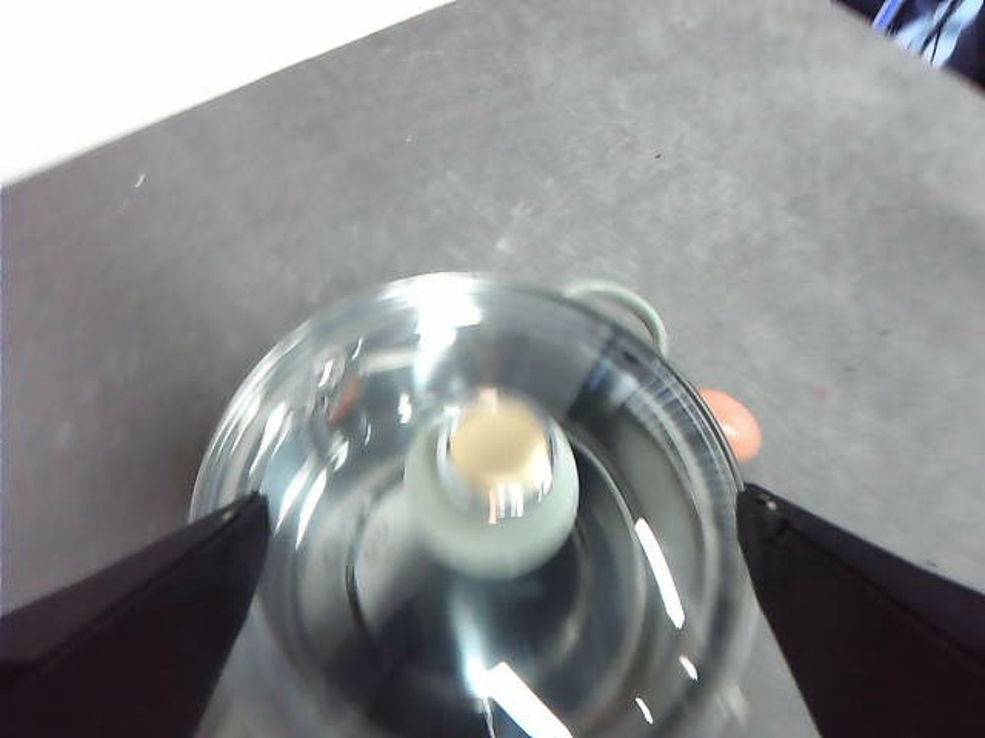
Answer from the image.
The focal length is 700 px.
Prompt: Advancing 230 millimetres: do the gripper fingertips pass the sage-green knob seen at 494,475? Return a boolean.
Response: true

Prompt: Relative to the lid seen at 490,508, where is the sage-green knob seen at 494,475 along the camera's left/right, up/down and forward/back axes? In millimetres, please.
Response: 2 right / 12 up / 2 back

